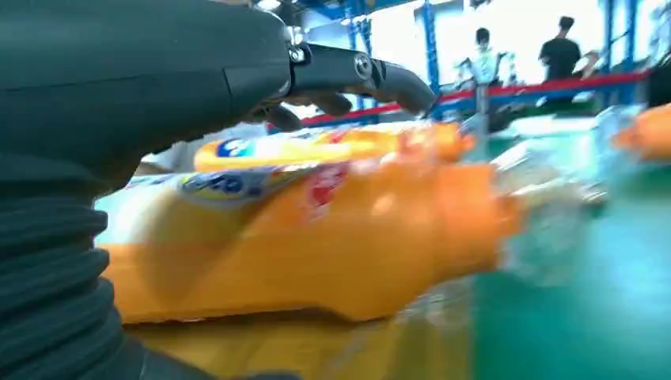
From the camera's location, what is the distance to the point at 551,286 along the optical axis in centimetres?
16.1

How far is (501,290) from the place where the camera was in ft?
0.539

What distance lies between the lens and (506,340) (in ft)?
0.430

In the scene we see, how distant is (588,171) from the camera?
341mm

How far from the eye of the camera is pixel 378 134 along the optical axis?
0.355 meters
